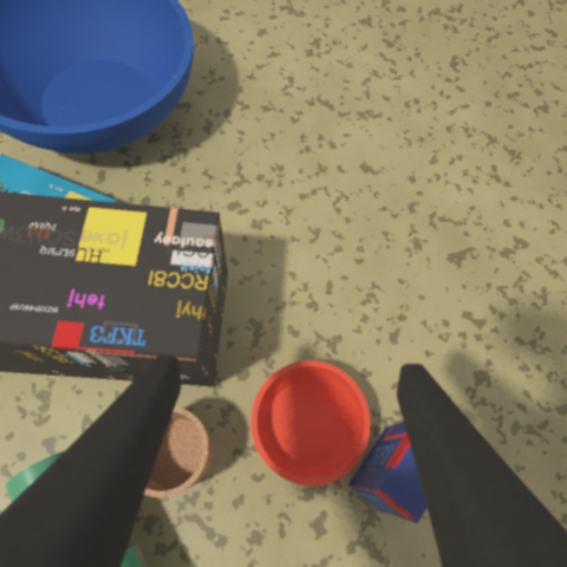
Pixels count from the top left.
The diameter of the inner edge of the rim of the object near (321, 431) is 0.054 meters.
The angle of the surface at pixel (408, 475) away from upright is 90°.
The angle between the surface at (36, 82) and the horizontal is 41°.
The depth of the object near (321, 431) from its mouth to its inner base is 0.016 meters.
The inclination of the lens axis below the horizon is 68°.
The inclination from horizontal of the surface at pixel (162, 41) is 56°.
